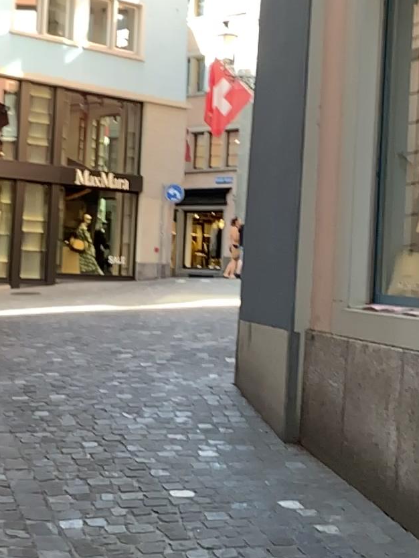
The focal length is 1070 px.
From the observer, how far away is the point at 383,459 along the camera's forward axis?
186 inches

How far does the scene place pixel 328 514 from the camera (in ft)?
15.0

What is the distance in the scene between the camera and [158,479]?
4915mm

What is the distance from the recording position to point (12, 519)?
13.8 feet

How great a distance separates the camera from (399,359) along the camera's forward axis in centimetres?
466
